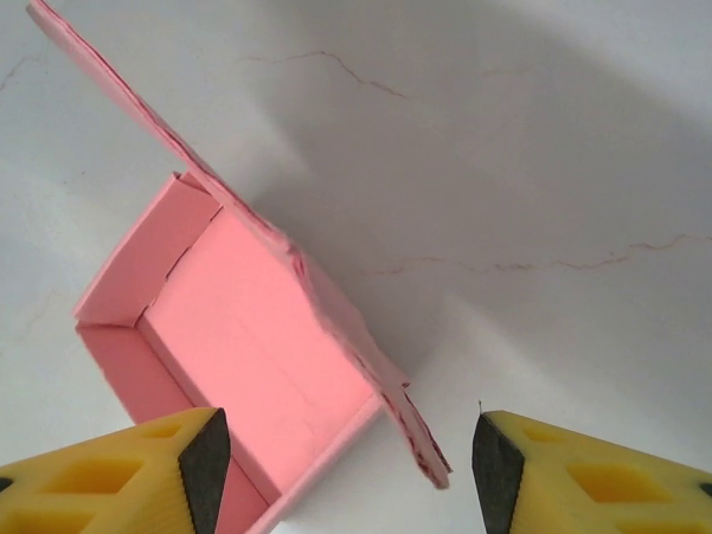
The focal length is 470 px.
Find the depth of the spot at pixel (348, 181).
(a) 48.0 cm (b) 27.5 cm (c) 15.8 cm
(b)
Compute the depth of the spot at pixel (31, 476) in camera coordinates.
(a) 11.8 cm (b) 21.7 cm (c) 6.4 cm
(c)
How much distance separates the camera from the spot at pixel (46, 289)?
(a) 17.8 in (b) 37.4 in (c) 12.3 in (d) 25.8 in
(c)
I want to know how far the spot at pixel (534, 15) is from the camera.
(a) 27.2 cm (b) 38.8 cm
(a)
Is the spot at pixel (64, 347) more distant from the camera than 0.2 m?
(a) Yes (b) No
(a)
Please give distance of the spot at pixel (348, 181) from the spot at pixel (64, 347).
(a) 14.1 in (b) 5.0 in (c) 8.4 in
(c)
